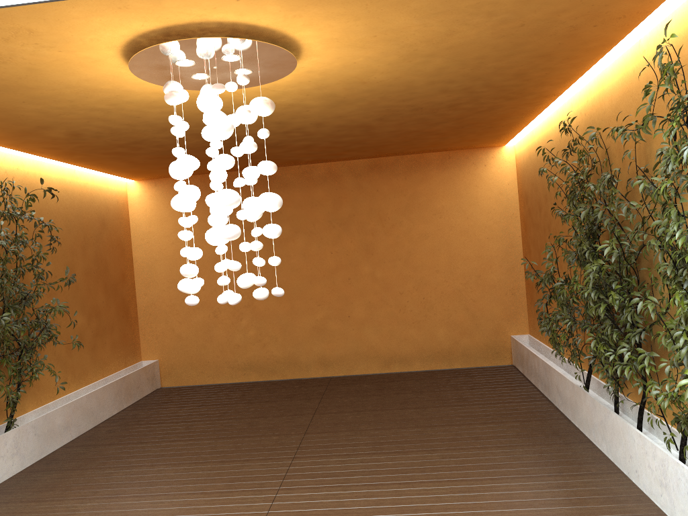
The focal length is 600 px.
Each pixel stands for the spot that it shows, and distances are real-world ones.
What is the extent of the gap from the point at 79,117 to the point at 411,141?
150 inches

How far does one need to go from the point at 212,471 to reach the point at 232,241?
13.4 ft

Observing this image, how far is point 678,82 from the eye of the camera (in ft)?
11.5

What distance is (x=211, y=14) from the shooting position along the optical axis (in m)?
3.03

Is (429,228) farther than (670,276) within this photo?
Yes

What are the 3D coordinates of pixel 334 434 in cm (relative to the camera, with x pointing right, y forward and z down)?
(-9, 568, 168)

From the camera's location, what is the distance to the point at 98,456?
560 cm

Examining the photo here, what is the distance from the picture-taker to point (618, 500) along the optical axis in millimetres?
3810

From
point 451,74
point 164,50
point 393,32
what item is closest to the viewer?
point 164,50

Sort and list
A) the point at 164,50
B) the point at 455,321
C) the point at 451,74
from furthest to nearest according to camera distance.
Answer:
the point at 455,321 > the point at 451,74 > the point at 164,50

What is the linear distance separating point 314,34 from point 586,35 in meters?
1.79

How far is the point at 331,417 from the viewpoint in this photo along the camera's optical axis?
627cm

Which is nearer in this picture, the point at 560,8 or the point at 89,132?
the point at 560,8

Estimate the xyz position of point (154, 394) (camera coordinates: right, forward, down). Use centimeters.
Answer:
(-258, 813, 186)

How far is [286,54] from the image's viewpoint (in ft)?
11.5

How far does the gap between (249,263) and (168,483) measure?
4.08 m

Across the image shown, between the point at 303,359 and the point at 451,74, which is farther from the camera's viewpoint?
the point at 303,359

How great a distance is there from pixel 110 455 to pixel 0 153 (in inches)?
123

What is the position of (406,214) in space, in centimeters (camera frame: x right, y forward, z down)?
(86, 827, -60)

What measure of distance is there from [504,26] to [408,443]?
348 cm

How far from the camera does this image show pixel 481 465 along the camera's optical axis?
4.59 metres

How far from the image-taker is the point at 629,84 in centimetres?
421

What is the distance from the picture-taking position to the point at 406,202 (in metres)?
8.26
